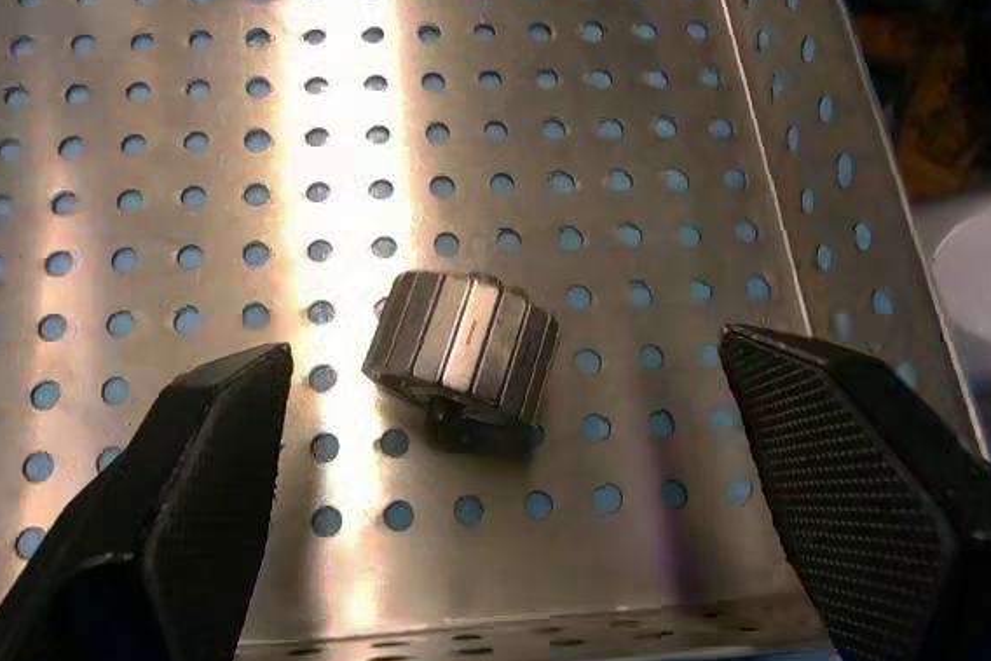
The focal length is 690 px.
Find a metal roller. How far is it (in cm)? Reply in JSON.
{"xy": [463, 340], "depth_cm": 11.8}
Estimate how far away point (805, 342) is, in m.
0.088
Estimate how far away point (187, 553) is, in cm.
6.7
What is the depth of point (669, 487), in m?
0.140
